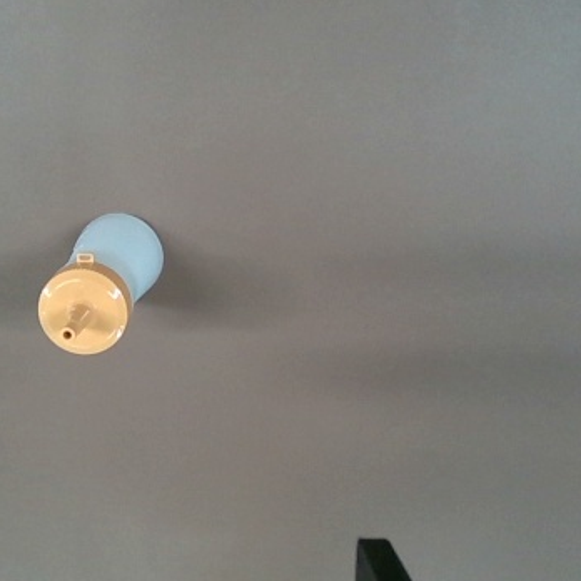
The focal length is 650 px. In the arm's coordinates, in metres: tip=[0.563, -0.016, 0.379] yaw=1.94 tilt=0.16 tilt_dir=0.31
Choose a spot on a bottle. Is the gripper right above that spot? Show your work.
Bottle: pixel (104, 289)
Going straight down, the gripper lands at: (200, 262)
Gap right in the picture ≈ -0.052 m
Gap up in the picture ≈ 0.016 m (measured in the arm's xy plane; from this camera angle, the point appears below the landing spot)
Picture right, in the arm's axes = (cos(yaw), sin(yaw)) = (cos(1.94), sin(1.94)) = (-0.361, 0.933)
Picture up, in the arm's axes = (-sin(yaw), cos(yaw)) = (-0.933, -0.361)
Move = gap right × picture right + gap up × picture up = -0.052 × (-0.361, 0.933) + 0.016 × (-0.933, -0.361) = (0.004, -0.054) m
New position = tip + move = (0.563, -0.016) + (0.004, -0.054) = (0.567, -0.070) m
Distance to move = √(0.004² + (-0.054)²) = 0.054 m
Lined up (within 0.02 m)? 0.054 ≥ 0.02, so no
